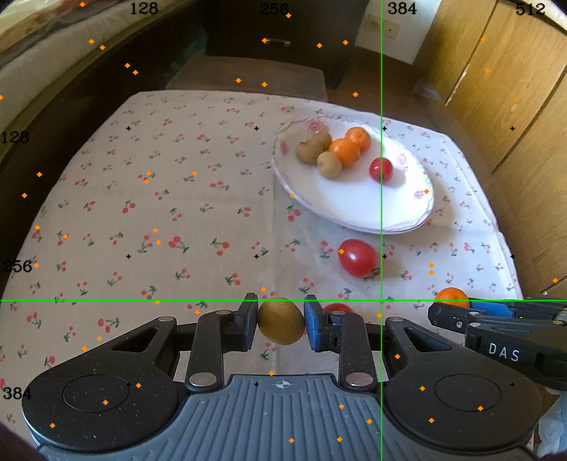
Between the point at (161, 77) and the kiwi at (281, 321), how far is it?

26.7in

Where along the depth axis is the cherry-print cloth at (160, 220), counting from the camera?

8.8in

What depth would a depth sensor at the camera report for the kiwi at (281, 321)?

5.5in

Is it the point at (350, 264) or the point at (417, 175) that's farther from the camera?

the point at (417, 175)

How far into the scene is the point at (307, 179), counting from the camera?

10.8in

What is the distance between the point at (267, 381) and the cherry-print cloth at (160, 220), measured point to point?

8.0in

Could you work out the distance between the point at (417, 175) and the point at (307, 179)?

5.3in

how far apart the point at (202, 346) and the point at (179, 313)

4.8in

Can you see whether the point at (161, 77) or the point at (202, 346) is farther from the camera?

the point at (161, 77)

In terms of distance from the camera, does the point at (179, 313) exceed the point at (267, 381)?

yep

